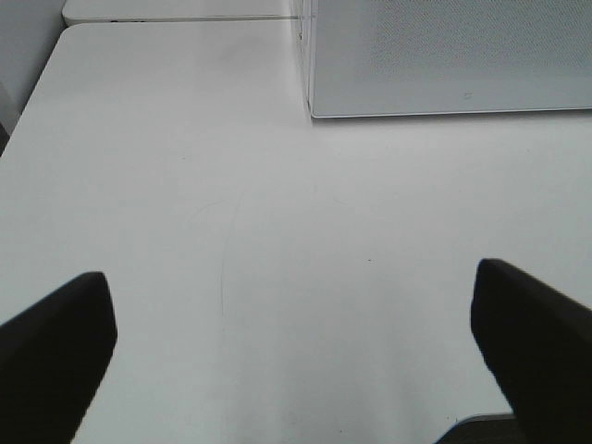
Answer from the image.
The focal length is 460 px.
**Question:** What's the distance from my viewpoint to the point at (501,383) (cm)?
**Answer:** 11.1 cm.

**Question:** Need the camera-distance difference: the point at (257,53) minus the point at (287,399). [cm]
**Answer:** 29.5 cm.

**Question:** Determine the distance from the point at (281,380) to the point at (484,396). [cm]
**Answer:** 15.2 cm.

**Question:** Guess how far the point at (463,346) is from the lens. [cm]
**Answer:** 36.8 cm.

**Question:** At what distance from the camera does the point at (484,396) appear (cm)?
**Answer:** 34.4 cm.

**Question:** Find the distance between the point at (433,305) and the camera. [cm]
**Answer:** 39.1 cm.

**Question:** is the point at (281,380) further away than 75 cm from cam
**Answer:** No.

